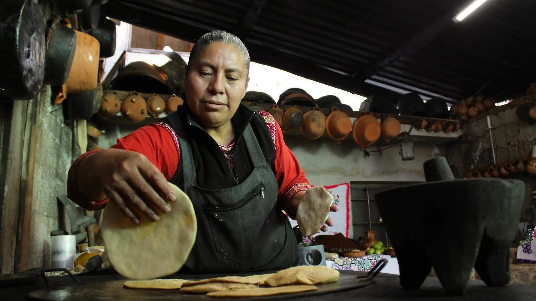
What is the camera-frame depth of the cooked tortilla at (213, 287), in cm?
93.1
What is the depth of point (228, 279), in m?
0.992
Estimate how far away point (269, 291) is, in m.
0.849
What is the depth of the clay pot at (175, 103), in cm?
491.8
